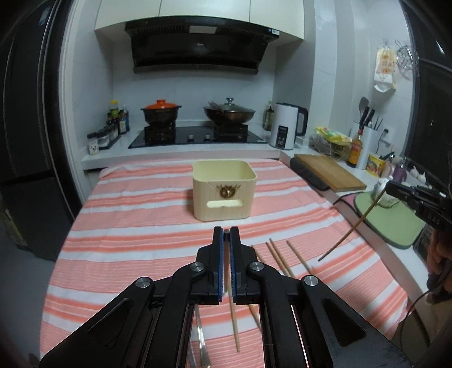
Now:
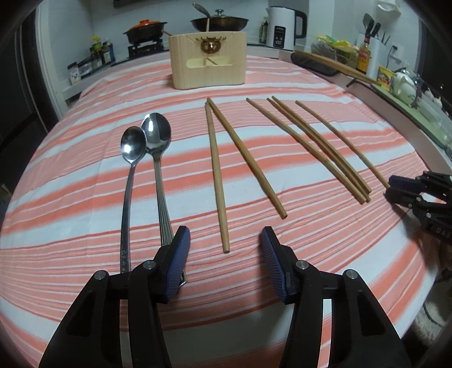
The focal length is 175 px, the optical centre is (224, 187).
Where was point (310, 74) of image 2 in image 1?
[305, 186]
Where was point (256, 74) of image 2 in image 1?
[259, 199]
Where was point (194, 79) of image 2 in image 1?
[212, 215]
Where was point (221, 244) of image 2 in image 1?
[236, 348]
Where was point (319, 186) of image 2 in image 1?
hidden
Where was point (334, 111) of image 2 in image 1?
[316, 243]
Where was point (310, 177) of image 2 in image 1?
hidden
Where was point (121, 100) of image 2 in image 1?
[149, 217]
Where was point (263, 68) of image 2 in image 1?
[266, 184]
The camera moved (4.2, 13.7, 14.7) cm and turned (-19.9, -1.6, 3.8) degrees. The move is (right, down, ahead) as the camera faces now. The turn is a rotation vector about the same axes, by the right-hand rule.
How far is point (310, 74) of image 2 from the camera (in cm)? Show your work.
Same point in image 1: (305, 186)
Lens distortion: too large to triangulate
Estimated depth ≈ 44.8 cm
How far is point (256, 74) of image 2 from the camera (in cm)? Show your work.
Same point in image 1: (259, 199)
Lens distortion: too large to triangulate
Estimated depth ≈ 39.0 cm
